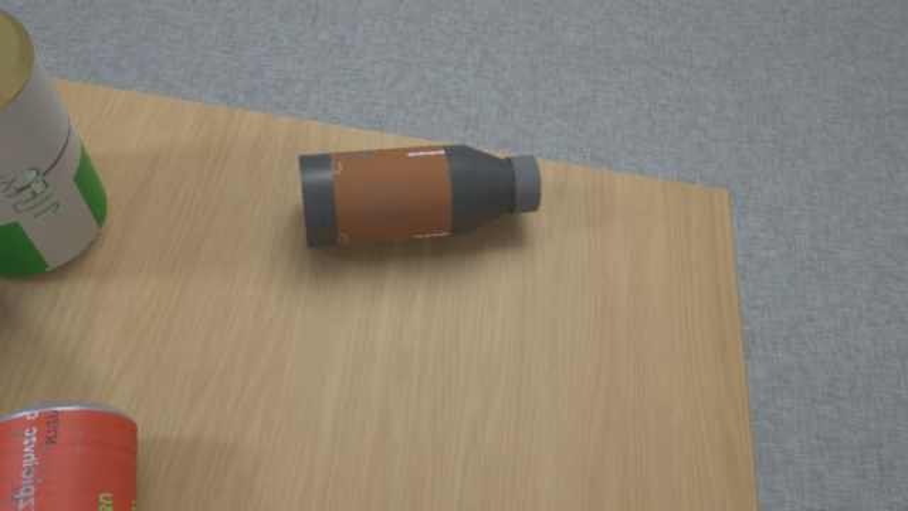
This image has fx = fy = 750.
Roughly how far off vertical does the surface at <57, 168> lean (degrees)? 0°
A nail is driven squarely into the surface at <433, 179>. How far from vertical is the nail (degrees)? 20°
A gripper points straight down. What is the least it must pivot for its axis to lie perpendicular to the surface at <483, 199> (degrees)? 55°
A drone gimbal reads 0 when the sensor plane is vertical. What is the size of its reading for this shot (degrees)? 58°
